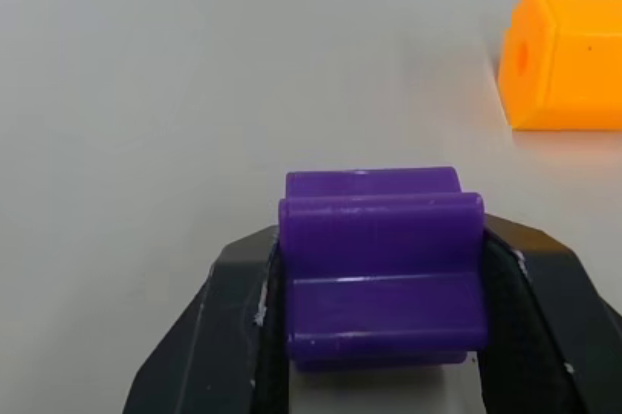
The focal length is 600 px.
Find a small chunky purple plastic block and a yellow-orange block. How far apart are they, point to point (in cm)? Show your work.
Small chunky purple plastic block: pixel (379, 245), depth ≈ 8.5 cm
Yellow-orange block: pixel (593, 54), depth ≈ 12.3 cm
Offset in the image plane ≈ 6.0 cm
Depth offset = 12.3 - 8.5 = 3.8 cm
Total distance = √(offset in the image plane² + depth offset²) = √(6.0² + 3.8²) = 7.1 cm
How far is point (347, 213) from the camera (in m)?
0.083
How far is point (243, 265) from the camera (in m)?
0.076
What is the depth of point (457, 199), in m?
0.083
